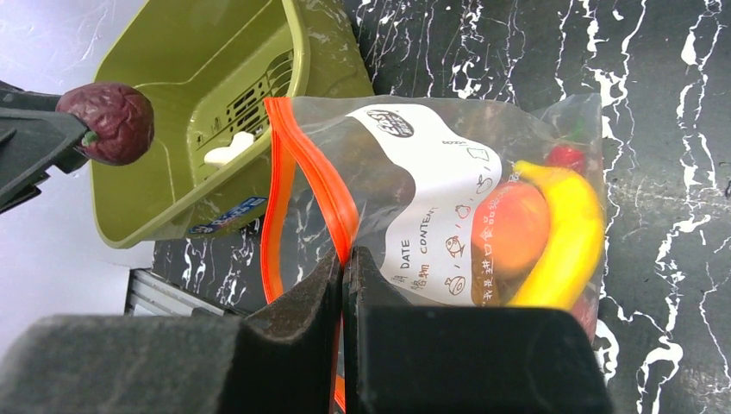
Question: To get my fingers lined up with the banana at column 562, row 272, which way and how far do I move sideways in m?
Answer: Right: 0.139 metres

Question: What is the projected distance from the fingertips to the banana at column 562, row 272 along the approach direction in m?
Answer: 0.041 metres

